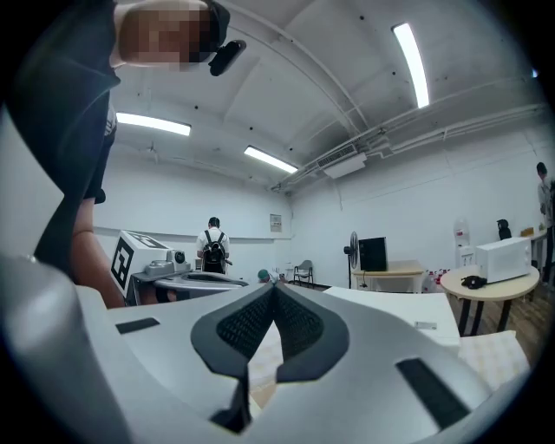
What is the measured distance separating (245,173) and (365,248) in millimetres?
3075

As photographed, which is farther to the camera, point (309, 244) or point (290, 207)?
point (290, 207)

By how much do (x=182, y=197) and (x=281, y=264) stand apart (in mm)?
3273

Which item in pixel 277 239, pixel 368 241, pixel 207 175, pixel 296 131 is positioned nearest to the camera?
pixel 368 241

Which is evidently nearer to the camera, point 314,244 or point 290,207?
point 314,244

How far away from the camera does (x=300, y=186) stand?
4291 millimetres

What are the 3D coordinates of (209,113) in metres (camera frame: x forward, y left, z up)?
(1.779, 1.224, 1.902)

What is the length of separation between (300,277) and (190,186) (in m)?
3.887

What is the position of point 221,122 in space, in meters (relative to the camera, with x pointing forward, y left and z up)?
(2.007, 1.064, 1.828)

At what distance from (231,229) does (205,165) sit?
1690 millimetres

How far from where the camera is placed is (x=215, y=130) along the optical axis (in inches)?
81.26

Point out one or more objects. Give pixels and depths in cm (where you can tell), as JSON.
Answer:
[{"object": "distant bystander", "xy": [213, 247]}, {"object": "fan", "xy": [355, 247], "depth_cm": 235.8}]

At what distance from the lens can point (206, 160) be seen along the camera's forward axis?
2637mm

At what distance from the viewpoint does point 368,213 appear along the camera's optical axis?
257.6cm

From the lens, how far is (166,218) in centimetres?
229.2

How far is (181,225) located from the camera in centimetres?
246.9

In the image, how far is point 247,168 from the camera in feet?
10.736

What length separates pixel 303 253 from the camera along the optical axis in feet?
12.812
